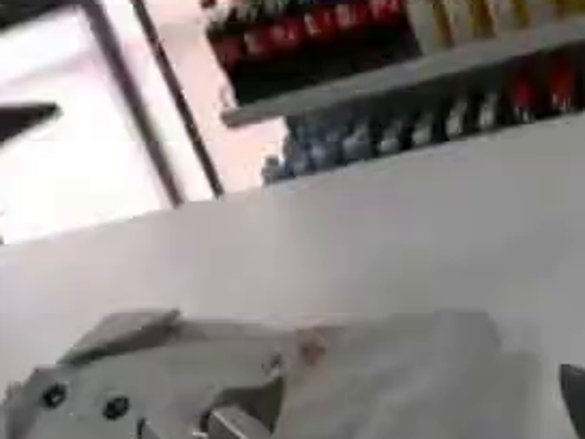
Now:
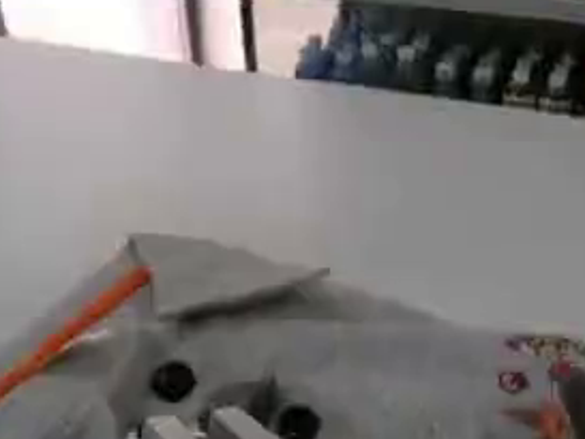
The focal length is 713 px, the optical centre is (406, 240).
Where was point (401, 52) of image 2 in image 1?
[346, 143]
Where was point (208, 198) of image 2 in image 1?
[181, 299]
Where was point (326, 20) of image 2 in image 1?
[277, 140]
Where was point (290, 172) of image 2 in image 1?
[240, 260]
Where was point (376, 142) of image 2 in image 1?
[303, 216]
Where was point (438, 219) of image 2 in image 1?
[353, 252]
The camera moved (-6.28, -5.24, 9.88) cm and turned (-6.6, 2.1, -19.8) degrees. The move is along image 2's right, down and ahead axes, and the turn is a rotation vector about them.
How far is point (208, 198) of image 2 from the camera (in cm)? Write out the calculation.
Same point in image 1: (181, 299)
Lens distortion: small
Without the rotation = (181, 299) rotated by (6.6, -2.1, 19.8) degrees = (159, 133)
Shift in y = 133 - 198 = -65 px
Pixels from centre = 133 - 240 = -107 px
Depth = (focal length * move down - pixels from centre * move ahead) / shift = (713 * (-5.24) - (-107) * 9.88) / (-65) = (-3736.12 - (-1057.16)) / (-65) = -2678.96 / (-65) = 41.2 cm
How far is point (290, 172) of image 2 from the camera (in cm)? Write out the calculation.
Same point in image 1: (240, 260)
Lens distortion: small
Without the rotation = (240, 260) rotated by (6.6, -2.1, 19.8) degrees = (229, 116)
Shift in x = 229 - 290 = -61 px
Pixels from centre = 229 - 406 = -177 px
Depth = (focal length * move right - pixels from centre * move ahead) / shift = (713 * (-6.28) - (-177) * 9.88) / (-61) = (-4477.64 - (-1748.76)) / (-61) = -2728.88 / (-61) = 44.7 cm
